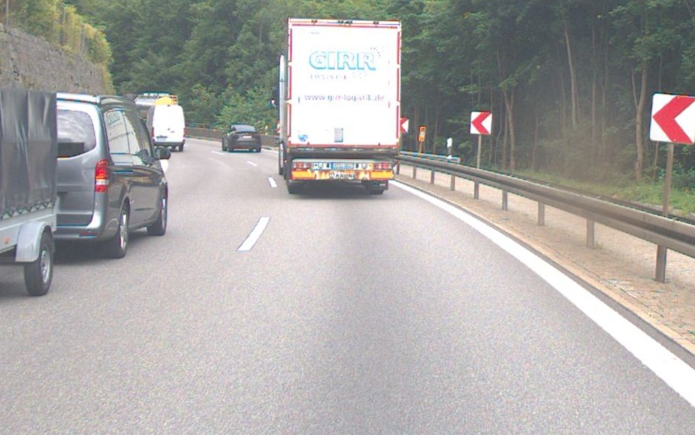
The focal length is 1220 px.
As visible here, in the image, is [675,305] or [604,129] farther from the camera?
[604,129]

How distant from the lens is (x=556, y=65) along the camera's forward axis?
2302 inches

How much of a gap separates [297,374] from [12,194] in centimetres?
425

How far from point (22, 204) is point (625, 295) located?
5.84m

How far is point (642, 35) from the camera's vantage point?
163 feet

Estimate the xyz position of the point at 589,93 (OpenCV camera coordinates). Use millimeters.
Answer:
(11003, -5347, 54597)

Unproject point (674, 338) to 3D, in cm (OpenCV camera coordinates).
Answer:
(250, 89, 919)

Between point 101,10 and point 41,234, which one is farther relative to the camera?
point 101,10

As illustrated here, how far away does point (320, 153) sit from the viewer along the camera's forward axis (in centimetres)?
2693

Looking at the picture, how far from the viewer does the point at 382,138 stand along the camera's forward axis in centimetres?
2698

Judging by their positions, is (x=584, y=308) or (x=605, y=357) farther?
(x=584, y=308)

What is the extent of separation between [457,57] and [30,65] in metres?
41.9

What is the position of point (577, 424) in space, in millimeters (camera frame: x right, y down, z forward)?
(1243, 1066, 6565)

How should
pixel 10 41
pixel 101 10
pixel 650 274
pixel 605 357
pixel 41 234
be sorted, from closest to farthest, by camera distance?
pixel 605 357
pixel 41 234
pixel 650 274
pixel 10 41
pixel 101 10

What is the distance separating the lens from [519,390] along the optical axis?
7.52m

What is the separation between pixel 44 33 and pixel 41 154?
25559 mm

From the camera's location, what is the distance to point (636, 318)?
33.8 feet

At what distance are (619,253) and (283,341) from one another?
30.5 ft

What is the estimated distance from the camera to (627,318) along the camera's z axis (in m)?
10.4

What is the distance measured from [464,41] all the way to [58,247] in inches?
2302

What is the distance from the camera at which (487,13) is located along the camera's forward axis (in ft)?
197

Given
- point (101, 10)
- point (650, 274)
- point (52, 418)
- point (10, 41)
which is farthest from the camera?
point (101, 10)

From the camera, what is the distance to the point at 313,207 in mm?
25625
